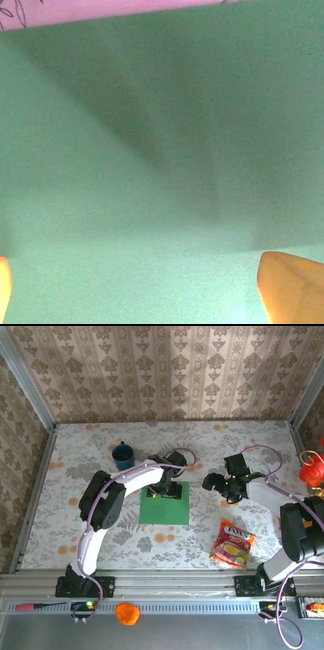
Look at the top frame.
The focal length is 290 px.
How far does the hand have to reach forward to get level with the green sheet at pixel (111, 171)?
0.5 inches.
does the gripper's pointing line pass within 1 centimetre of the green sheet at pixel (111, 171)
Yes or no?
No.
